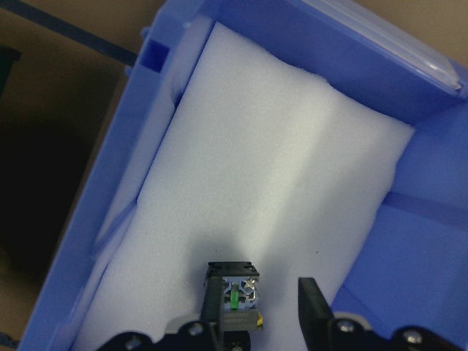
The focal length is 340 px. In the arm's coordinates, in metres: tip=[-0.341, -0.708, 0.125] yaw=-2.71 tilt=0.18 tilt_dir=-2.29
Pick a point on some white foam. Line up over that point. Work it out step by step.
White foam: at (272, 171)
Spot straight below the gripper: (231, 248)
Gap right in the picture ≈ 0.031 m
Gap up in the picture ≈ 0.056 m
Picture right, in the arm's axes = (cos(yaw), sin(yaw)) = (cos(-2.71), sin(-2.71)) = (-0.908, -0.418)
Picture up, in the arm's axes = (-sin(yaw), cos(yaw)) = (0.418, -0.908)
Move = gap right × picture right + gap up × picture up = 0.031 × (-0.908, -0.418) + 0.056 × (0.418, -0.908) = (-0.005, -0.064) m
New position = tip + move = (-0.341, -0.708) + (-0.005, -0.064) = (-0.346, -0.772) m
Length of the move = √((-0.005)² + (-0.064)²) = 0.064 m
Lined up to begin with (within 0.02 m)? 0.064 ≥ 0.02, so no
